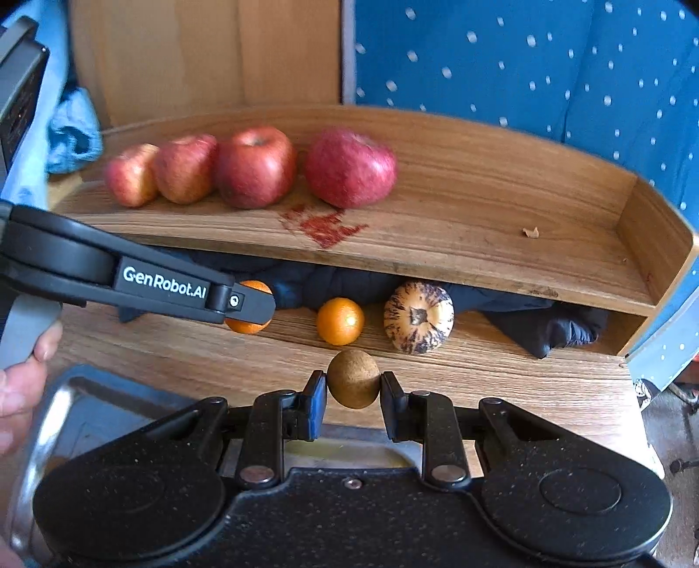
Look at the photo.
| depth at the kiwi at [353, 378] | 5.0 inches. |
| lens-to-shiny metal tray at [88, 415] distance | 7.1 inches. |
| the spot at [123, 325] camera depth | 9.7 inches. |
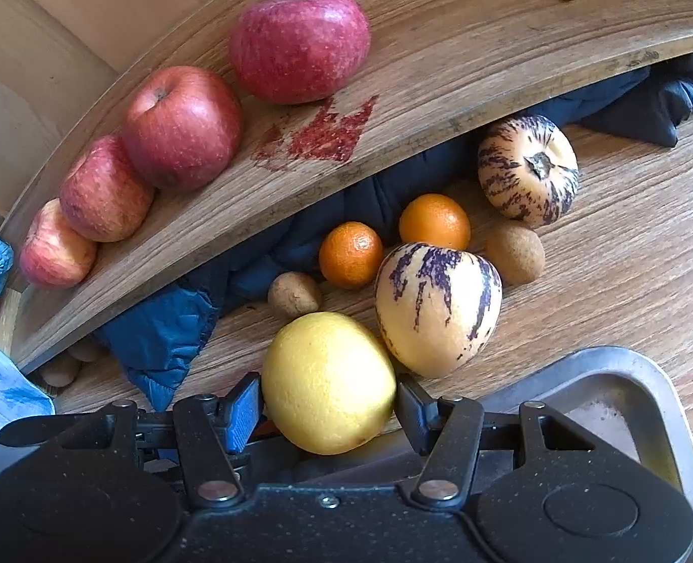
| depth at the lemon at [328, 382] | 4.8 inches. |
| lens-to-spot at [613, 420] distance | 4.6 inches. |
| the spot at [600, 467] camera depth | 2.2 inches. |
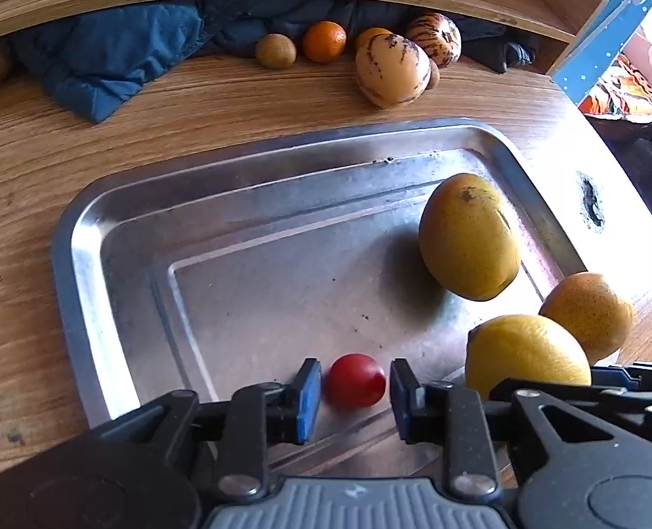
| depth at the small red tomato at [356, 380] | 6.3 inches. |
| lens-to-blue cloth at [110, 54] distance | 7.7 inches. |
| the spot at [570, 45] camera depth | 13.5 inches. |
